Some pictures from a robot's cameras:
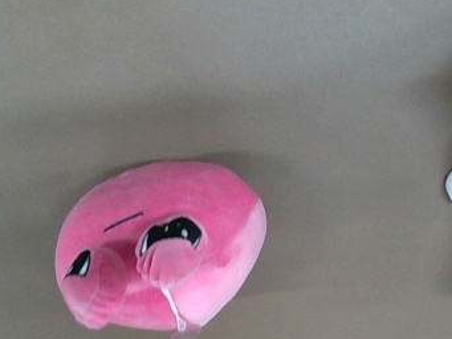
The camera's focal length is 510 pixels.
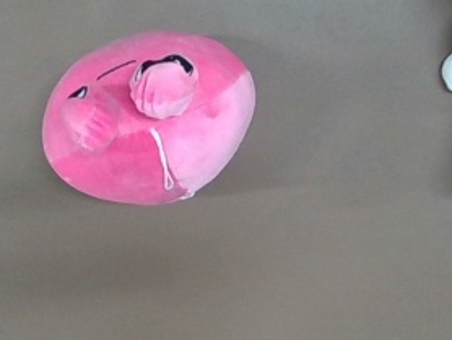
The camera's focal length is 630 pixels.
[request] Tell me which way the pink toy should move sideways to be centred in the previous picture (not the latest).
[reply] right
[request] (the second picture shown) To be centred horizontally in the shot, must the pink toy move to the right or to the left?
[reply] right
